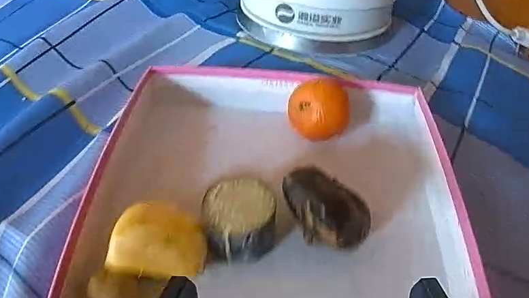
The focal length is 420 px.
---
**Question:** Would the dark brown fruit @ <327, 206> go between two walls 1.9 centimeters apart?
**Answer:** no

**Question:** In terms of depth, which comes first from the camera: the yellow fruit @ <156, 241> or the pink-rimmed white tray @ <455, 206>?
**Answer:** the yellow fruit

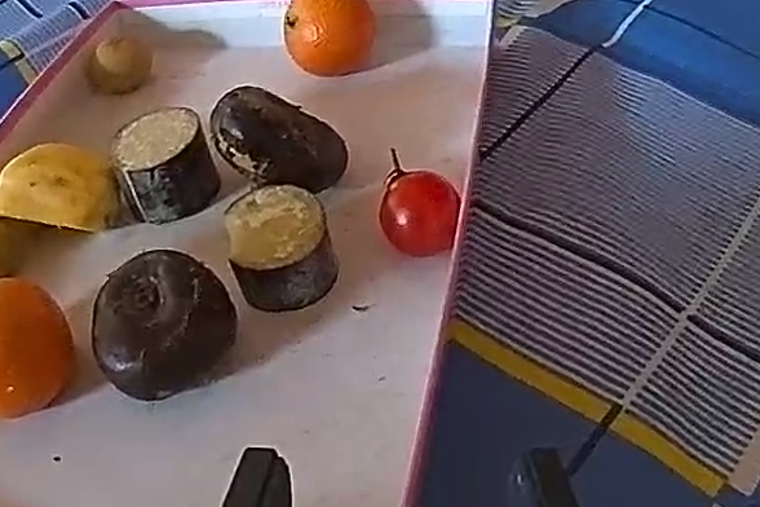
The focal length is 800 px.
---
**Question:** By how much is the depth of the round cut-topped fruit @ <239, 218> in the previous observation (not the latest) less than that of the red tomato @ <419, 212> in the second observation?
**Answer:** 5.2 centimeters

